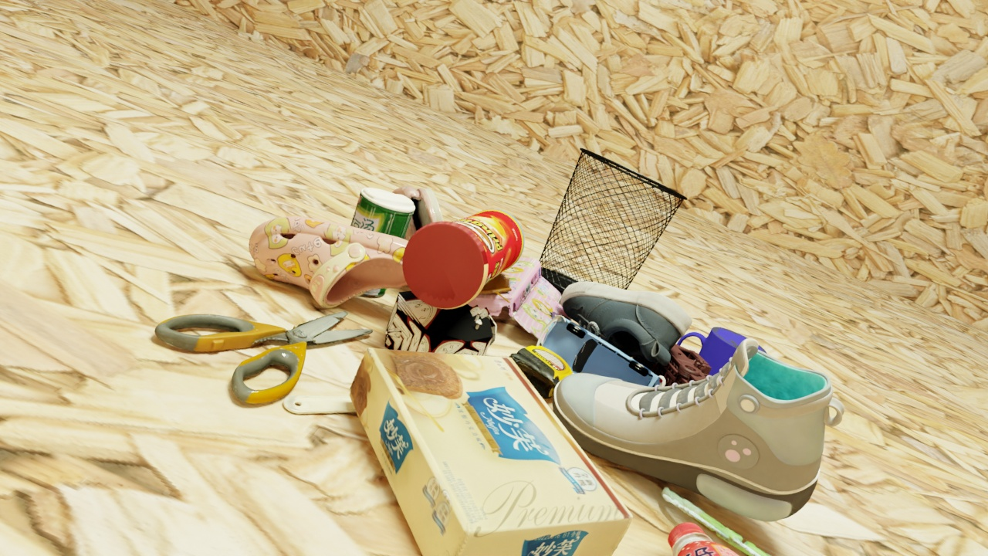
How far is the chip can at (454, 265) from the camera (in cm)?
78.9
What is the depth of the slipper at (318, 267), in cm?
78.0
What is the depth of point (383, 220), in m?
0.826
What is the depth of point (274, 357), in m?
0.664
